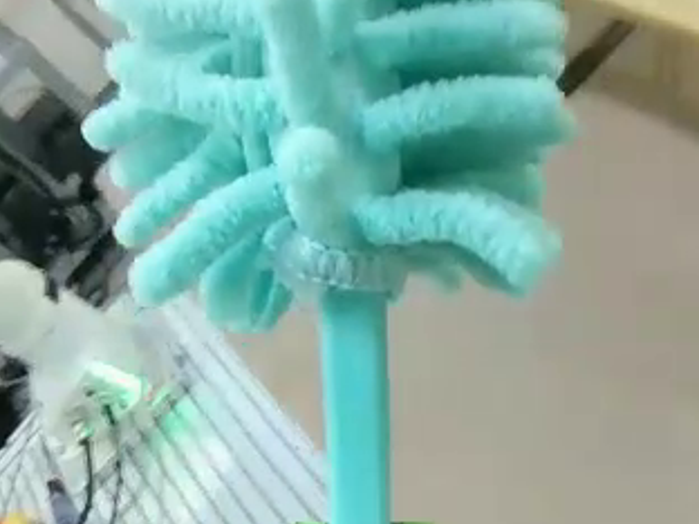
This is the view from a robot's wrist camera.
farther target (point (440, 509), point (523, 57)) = Point (440, 509).
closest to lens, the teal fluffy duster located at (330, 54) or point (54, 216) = The teal fluffy duster located at (330, 54).
